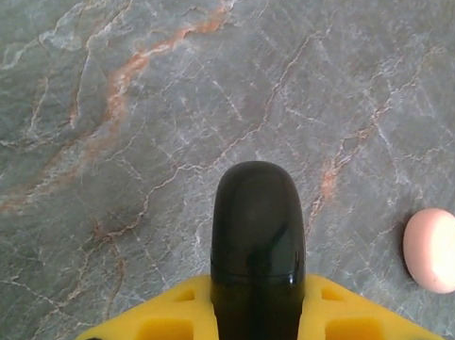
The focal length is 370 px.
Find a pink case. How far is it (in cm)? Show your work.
Position in the image: (436, 250)
Edges: (436, 208), (436, 292)
Size in the image = 292 - 208 = 84 px
Actual size ≈ 4.8 cm
Distance = focal length × actual size / size in the image = 370 × 4.8 / 84 = 21.1 cm
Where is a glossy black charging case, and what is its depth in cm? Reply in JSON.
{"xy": [257, 255], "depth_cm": 7.0}
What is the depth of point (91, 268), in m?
0.13
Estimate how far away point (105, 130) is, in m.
0.14
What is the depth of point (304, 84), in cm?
20.3
